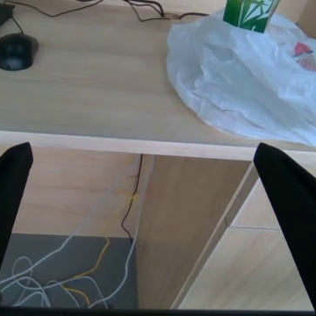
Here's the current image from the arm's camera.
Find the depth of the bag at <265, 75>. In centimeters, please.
28.1 cm from the camera.

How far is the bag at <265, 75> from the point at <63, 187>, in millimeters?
Best guess: 828 mm.

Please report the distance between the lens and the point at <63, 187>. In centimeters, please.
About 97.0 cm from the camera.

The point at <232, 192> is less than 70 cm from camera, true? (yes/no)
Yes.

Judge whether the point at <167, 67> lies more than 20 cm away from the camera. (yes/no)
Yes.

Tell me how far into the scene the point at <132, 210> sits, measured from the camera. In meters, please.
1.071 m, roughly.

